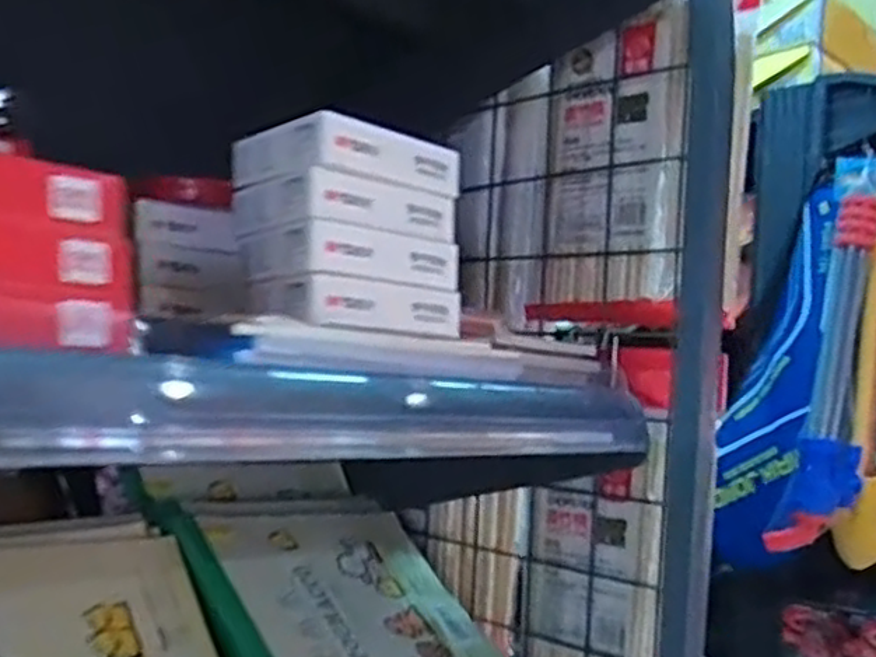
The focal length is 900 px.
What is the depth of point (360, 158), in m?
0.462
